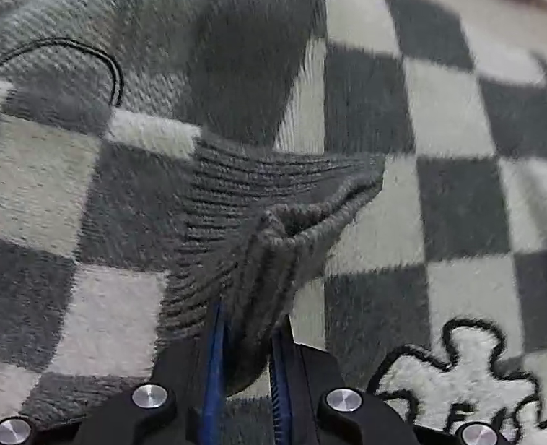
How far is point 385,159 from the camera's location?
15.4 cm

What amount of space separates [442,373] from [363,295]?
4.3cm

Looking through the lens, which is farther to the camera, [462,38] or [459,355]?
[462,38]

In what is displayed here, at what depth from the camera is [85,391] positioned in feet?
0.406

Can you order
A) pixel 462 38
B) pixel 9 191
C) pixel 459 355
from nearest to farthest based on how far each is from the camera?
pixel 9 191 < pixel 459 355 < pixel 462 38

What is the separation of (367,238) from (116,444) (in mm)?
107

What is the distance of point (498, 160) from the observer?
0.170 metres

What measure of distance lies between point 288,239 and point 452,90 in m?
0.101

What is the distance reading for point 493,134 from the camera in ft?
0.565

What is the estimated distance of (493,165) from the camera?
16.8cm

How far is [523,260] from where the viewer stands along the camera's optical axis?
16.1 cm

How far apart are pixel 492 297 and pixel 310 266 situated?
77 mm

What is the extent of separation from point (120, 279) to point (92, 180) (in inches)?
1.26

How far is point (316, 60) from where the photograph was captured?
15.5cm

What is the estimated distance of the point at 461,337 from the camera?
15.0cm

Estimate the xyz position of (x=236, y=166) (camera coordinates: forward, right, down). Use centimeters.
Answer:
(14.1, -1.2, -1.8)

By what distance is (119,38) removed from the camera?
0.463 feet

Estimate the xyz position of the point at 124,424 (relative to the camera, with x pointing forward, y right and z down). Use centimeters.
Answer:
(7.0, -2.6, 3.6)

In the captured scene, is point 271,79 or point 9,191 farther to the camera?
point 271,79

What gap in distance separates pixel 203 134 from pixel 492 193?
116 mm

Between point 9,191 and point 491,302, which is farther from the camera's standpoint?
point 491,302

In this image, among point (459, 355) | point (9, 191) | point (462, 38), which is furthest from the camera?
point (462, 38)

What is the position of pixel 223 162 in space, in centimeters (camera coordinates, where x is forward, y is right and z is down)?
(14.0, -1.6, -1.9)
